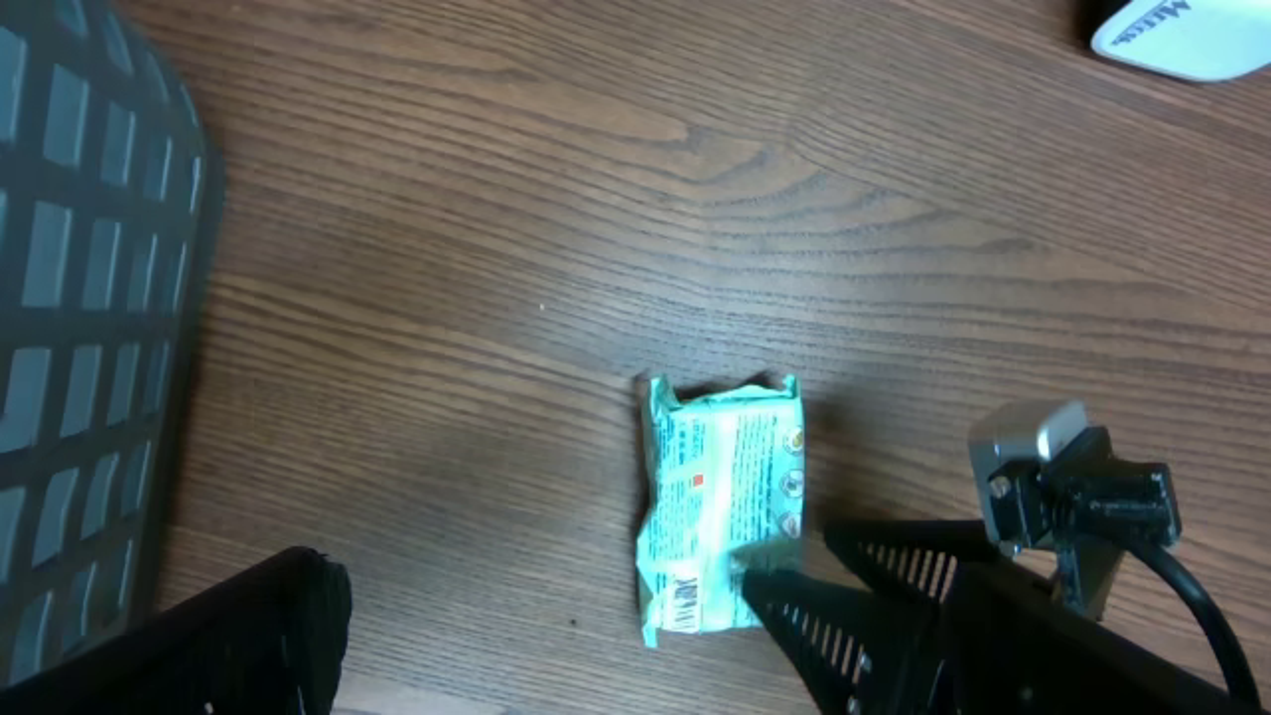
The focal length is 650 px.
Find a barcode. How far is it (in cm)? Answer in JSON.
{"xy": [686, 614], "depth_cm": 29.2}
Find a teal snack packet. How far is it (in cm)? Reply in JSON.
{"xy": [721, 527], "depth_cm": 28.5}
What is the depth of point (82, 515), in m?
0.197
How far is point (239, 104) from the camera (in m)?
0.276
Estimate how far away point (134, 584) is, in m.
0.250
